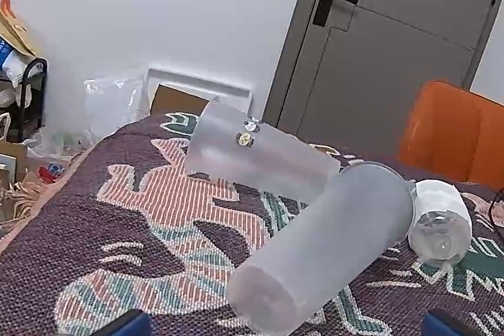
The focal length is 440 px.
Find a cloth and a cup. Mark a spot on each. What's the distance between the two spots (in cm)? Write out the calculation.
Cloth: at (130, 232), depth ≈ 34.1 cm
Cup: at (362, 213), depth ≈ 35.1 cm
Gap in the image plane ≈ 18.9 cm
Depth gap = 35.1 - 34.1 = 1.0 cm
Straight-line distance = √(gap in the image plane² + depth gap²) = √(18.9² + 1.0²) = 18.9 cm
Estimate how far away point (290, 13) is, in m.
1.689
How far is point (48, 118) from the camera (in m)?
1.751
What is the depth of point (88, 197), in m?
0.359
